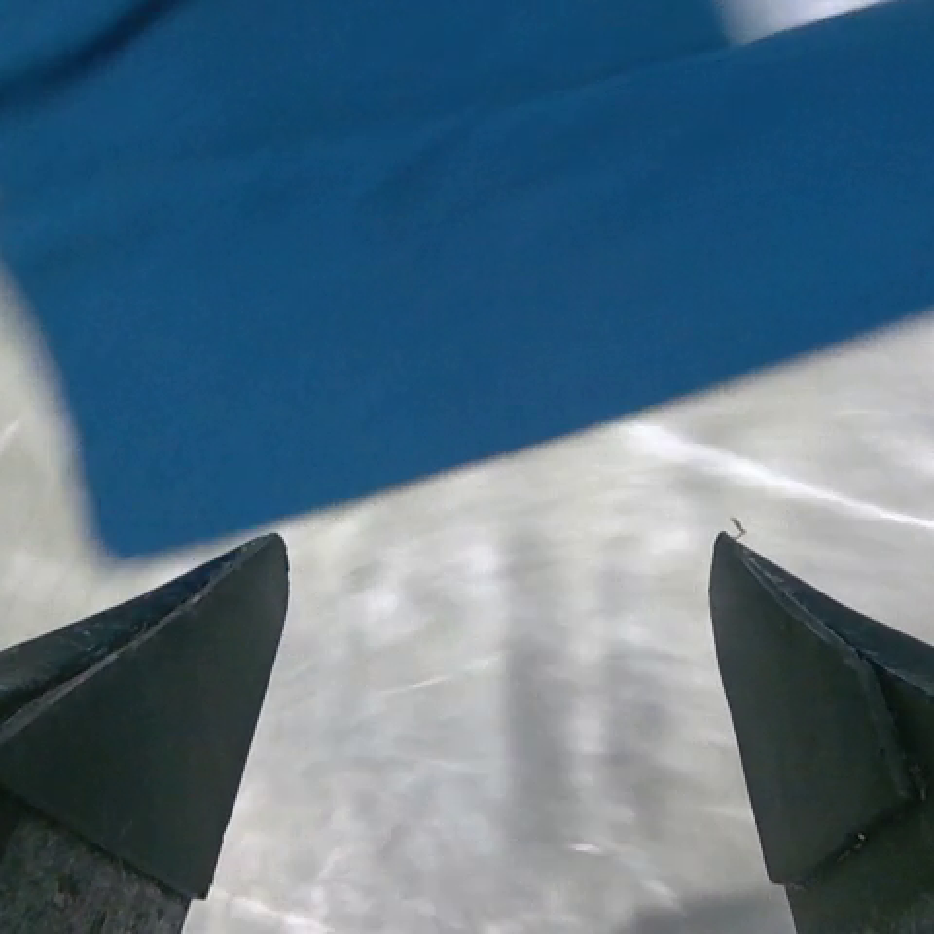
The lateral correction needed for the navy cloth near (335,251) is to the left.
In the gripper's forward direction, the gap from the tips to the navy cloth measures 13.7 centimetres.
